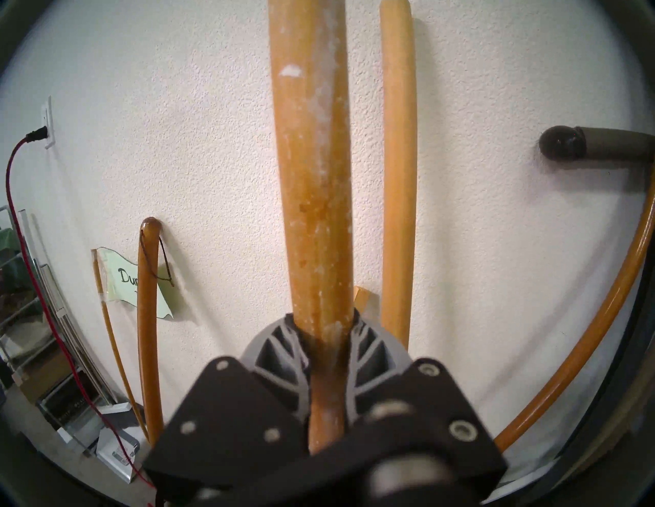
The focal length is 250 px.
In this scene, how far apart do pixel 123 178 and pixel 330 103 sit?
47.8cm

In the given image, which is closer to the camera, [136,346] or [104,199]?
[104,199]

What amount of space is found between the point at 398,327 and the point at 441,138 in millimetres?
204

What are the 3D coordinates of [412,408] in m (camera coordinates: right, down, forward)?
(0.022, 0.040, 0.057)

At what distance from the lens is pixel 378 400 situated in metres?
0.061

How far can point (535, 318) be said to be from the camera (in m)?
0.296

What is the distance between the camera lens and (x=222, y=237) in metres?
0.377

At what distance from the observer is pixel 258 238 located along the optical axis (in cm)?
36.0

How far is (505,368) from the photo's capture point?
336 mm

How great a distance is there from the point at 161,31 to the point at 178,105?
0.117 meters

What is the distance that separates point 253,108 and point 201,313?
0.374m

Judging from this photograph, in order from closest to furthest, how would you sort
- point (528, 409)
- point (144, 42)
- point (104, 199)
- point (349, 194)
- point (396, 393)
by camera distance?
point (396, 393)
point (349, 194)
point (528, 409)
point (144, 42)
point (104, 199)

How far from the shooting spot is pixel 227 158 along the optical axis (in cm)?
32.4

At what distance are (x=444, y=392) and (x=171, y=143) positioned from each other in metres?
0.422

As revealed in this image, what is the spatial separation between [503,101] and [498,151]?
2.01 inches

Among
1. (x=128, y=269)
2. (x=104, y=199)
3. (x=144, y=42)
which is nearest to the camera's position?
(x=144, y=42)

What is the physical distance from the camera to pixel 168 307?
0.443 metres

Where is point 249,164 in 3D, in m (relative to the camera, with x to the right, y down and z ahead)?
(-0.097, -0.110, 0.319)

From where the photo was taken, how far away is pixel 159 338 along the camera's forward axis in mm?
542

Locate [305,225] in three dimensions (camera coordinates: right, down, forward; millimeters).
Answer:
(-6, -8, 83)

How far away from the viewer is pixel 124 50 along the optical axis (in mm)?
293

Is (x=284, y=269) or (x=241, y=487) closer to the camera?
(x=241, y=487)

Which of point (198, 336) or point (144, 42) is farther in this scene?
point (198, 336)
